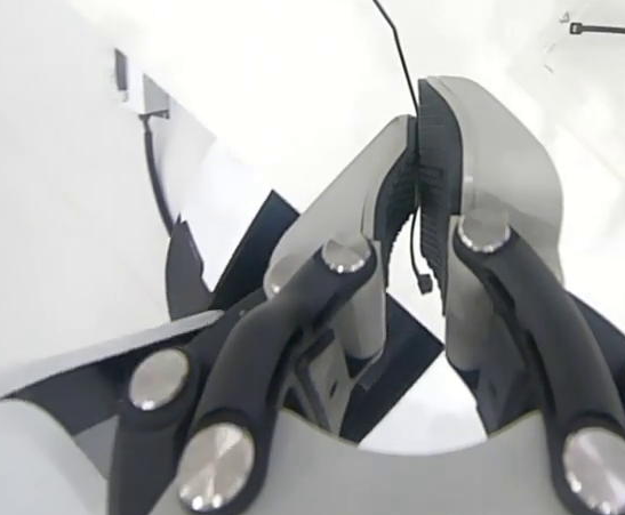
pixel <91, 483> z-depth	15.4 in
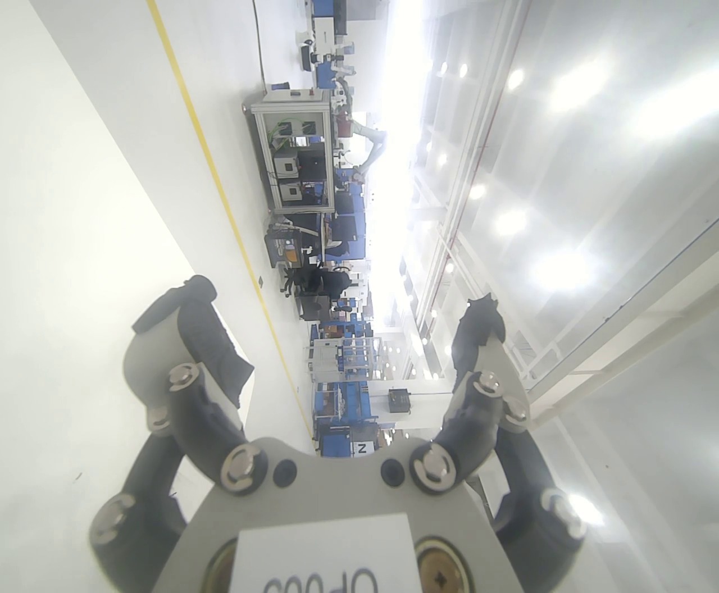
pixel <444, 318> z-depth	296.5 in
